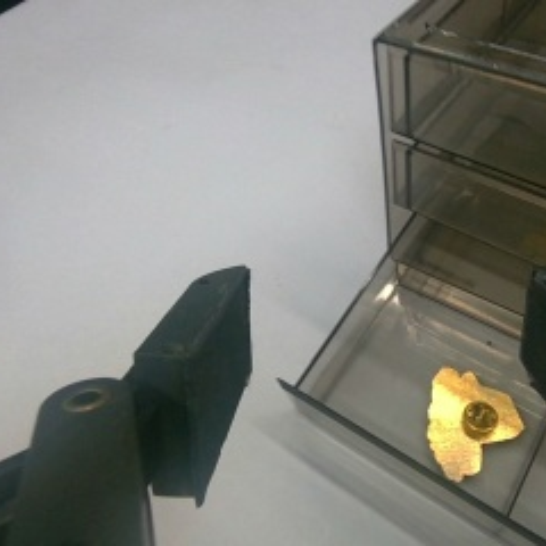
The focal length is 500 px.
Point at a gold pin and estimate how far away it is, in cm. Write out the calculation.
Location: (472, 412)
Edges: (429, 447), (494, 389)
Apparent span = sqrt((494 - 429)^2 + (447 - 389)^2) = 87 px
Physical span: about 3.1 cm
Distance = focal length * physical span / apparent span = 500 * 3.1 / 87 = 17.8 cm
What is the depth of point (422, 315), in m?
0.199
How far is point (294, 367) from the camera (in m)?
0.195
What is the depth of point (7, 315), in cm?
22.7
